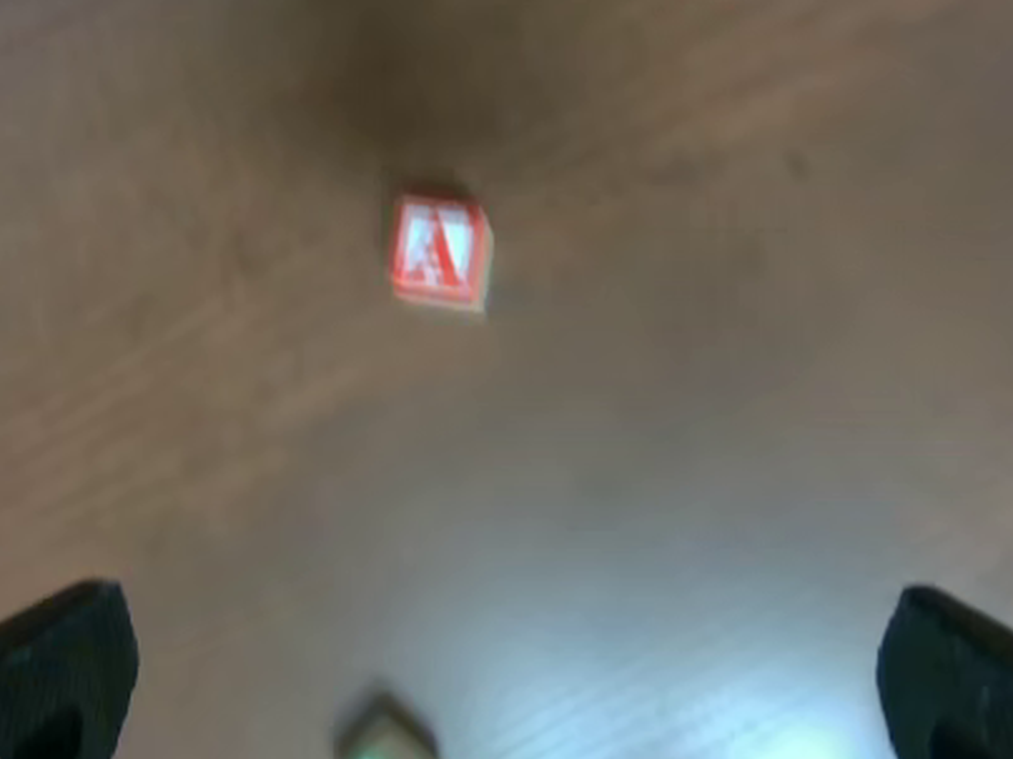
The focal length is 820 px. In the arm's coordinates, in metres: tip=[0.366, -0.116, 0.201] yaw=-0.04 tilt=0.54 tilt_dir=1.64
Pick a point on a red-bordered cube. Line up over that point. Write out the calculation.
Red-bordered cube: at (440, 226)
Where the gripper would land: (533, 470)
Error right in the picture ≈ -0.031 m
Error up in the picture ≈ 0.086 m
Picture right, in the arm's axes = (cos(yaw), sin(yaw)) = (cos(-0.04), sin(-0.04)) = (0.999, -0.040)
Picture up, in the arm's axes = (-sin(yaw), cos(yaw)) = (0.040, 0.999)
Move = error right × picture right + error up × picture up = -0.031 × (0.999, -0.040) + 0.086 × (0.040, 0.999) = (-0.028, 0.087) m
New position = tip + move = (0.366, -0.116) + (-0.028, 0.087) = (0.338, -0.029) m
Length of the move = √((-0.028)² + 0.087²) = 0.091 m
Lined up before moving (within 0.02 m)? 0.091 ≥ 0.02, so no
